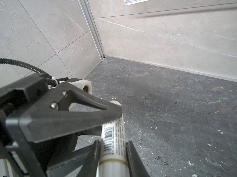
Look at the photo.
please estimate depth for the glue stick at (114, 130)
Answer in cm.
9.7
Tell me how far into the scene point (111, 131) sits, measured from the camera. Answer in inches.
3.8
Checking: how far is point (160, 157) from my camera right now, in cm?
29.2
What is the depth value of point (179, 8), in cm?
36.8
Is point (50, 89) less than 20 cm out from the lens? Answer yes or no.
Yes
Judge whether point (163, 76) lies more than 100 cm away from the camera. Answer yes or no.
No
